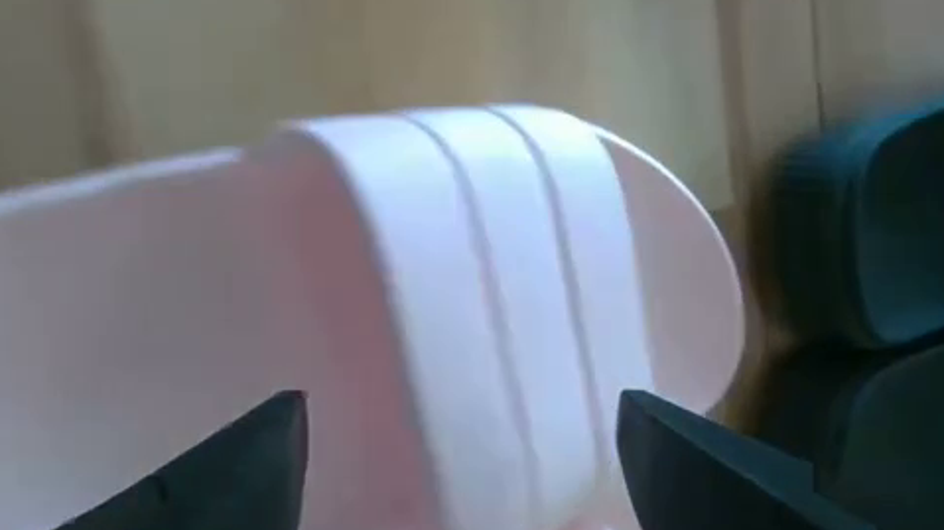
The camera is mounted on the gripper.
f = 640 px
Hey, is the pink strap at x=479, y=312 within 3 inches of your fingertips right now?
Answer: yes
